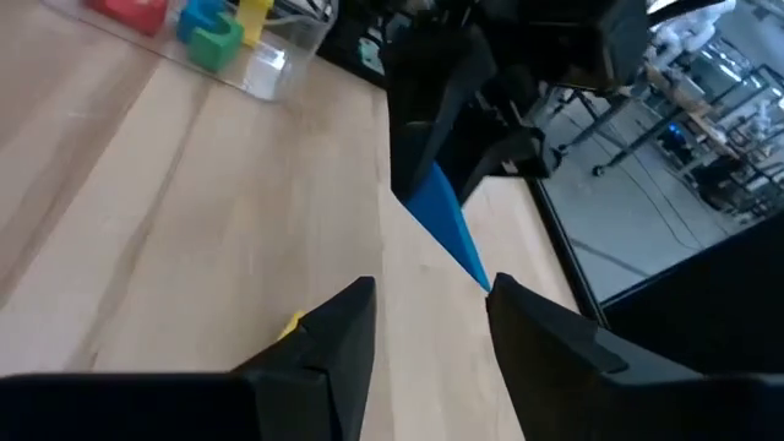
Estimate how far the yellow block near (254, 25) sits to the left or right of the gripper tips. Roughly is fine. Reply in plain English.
The TCP must translate sideways to align with the yellow block near (254, 25), by 6 inches to the left.
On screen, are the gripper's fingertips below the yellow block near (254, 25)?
Yes.
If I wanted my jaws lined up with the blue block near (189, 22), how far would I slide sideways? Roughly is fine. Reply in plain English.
The horizontal offset in the image from the tool tip to the blue block near (189, 22) is 8 inches to the left.
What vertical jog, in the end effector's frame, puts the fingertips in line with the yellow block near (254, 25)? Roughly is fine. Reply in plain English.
In the wrist camera image, the vertical offset of the yellow block near (254, 25) from the gripper's pointing line is 4 inches up.
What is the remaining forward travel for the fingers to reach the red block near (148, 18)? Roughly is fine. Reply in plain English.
The approach depth from the fingertips to the red block near (148, 18) is about 13 inches.
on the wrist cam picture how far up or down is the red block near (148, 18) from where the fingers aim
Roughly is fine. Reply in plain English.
In the gripper frame, the vertical correction needed to align with the red block near (148, 18) is 4 inches up.
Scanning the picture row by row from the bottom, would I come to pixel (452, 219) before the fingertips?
No.
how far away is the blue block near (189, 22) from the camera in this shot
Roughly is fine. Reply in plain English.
The camera is separated from the blue block near (189, 22) by 15 inches.
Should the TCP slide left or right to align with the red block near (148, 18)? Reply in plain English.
The lateral correction needed for the red block near (148, 18) is to the left.
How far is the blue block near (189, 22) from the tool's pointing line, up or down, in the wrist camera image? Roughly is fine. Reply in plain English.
In the wrist view, the vertical jog that puts the tool tip in line with the blue block near (189, 22) is 4 inches up.
